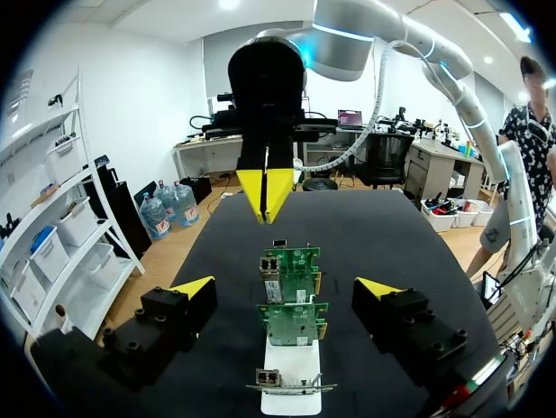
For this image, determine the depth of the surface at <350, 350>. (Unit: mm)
~214 mm
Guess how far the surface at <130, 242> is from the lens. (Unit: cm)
~136.0 cm
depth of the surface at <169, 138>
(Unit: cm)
~230.2 cm
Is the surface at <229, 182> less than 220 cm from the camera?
Nope
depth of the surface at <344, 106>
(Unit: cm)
~254.8 cm
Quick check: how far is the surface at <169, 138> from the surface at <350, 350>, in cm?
~295.6 cm
